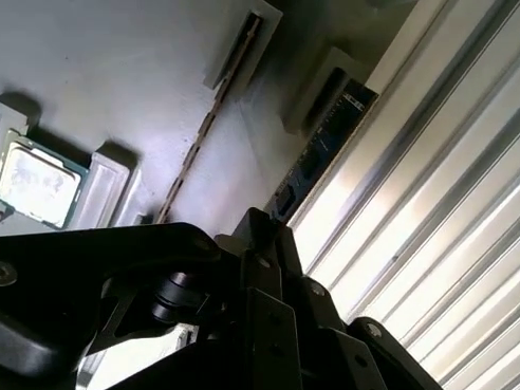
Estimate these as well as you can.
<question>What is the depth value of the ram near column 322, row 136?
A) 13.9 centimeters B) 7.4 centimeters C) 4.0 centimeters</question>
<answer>A</answer>
